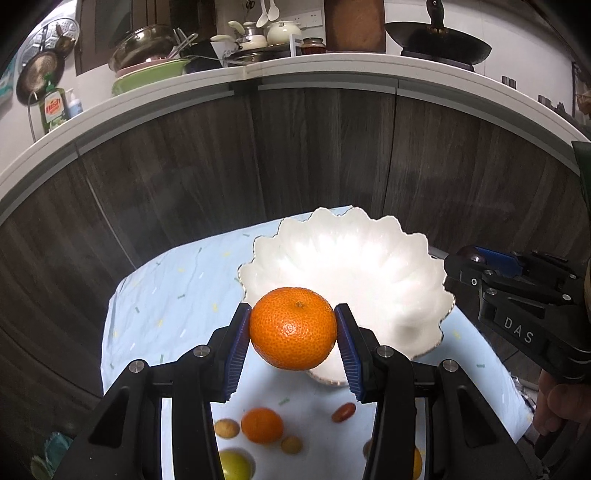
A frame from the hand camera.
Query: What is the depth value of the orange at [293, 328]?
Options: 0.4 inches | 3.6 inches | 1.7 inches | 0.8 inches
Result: 3.6 inches
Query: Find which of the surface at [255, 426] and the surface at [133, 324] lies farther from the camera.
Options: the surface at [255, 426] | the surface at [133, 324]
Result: the surface at [133, 324]
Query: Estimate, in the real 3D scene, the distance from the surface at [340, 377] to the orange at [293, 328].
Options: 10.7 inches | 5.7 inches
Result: 5.7 inches
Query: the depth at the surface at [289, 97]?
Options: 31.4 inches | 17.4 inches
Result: 17.4 inches
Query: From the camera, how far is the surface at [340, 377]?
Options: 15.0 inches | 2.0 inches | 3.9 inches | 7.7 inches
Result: 7.7 inches
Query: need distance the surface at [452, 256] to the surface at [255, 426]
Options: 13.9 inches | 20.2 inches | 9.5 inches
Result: 9.5 inches
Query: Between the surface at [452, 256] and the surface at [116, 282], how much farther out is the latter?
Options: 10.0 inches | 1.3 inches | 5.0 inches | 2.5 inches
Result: 10.0 inches
